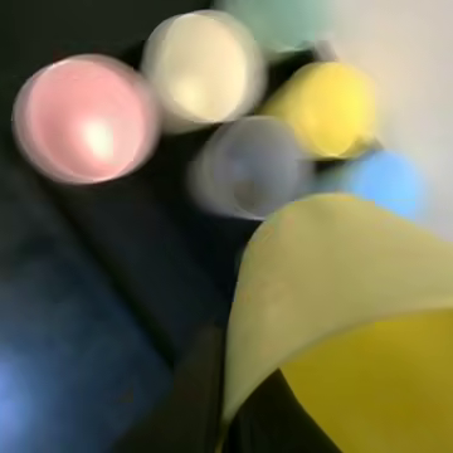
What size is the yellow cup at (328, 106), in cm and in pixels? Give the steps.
Physical span ≈ 8.3 cm
Opposite edges: (294, 76), (367, 140)
Apparent span = √((367 − 294)² + (140 − 76)²) = 97 px
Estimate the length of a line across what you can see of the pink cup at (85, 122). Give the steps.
Physical span ≈ 7.7 cm
Opposite edges: (64, 59), (105, 181)
Apparent span = √((105 − 64)² + (181 − 59)²) = 129 px
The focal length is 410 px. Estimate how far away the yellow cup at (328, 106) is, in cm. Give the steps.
Depth = focal length × physical span ÷ apparent span = 410 × 8.3 ÷ 97 = 35.1 cm
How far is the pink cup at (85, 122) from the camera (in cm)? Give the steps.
Depth = focal length × physical span ÷ apparent span = 410 × 7.7 ÷ 129 = 24.5 cm
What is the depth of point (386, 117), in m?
0.344
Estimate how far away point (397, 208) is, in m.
0.356
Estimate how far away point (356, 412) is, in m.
0.114
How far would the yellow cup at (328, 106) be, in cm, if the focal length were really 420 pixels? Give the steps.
Depth = focal length × physical span ÷ apparent span = 420 × 8.3 ÷ 97 = 35.9 cm
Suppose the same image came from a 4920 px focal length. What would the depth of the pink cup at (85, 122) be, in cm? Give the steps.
Depth = focal length × physical span ÷ apparent span = 4920 × 7.7 ÷ 129 = 293.7 cm
